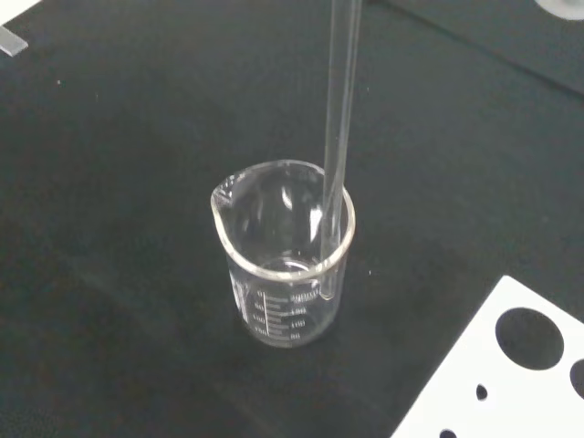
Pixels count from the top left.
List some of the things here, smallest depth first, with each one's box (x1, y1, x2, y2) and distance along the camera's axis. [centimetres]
- white plate with holes: [392, 276, 584, 438], 24.2 cm
- clear glass beaker: [211, 161, 355, 348], 31.1 cm

